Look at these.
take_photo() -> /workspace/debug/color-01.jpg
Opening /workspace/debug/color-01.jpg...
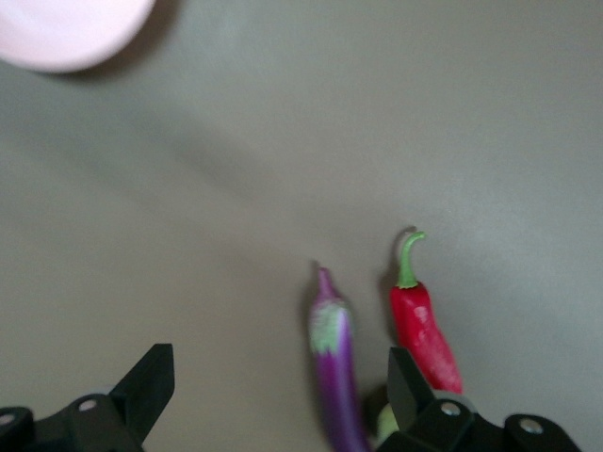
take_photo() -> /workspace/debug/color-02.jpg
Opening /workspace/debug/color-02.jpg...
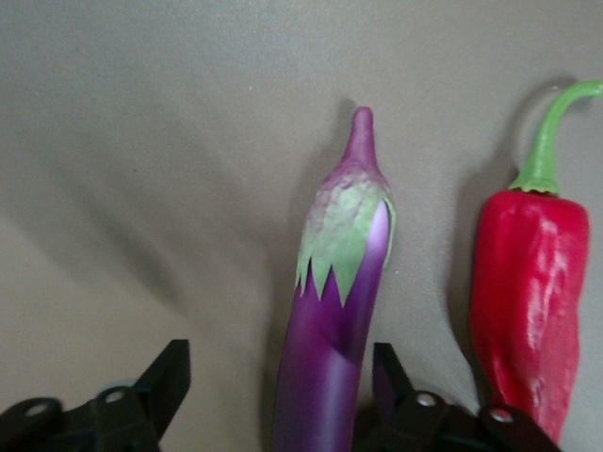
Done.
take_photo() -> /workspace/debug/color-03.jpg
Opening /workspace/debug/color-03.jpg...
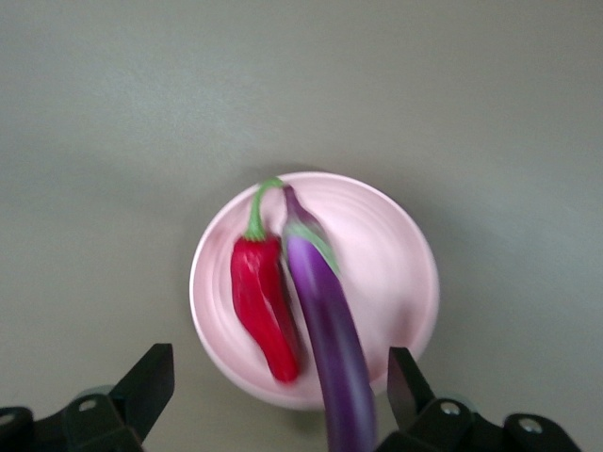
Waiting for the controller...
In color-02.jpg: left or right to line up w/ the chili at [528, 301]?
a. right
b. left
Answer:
a.
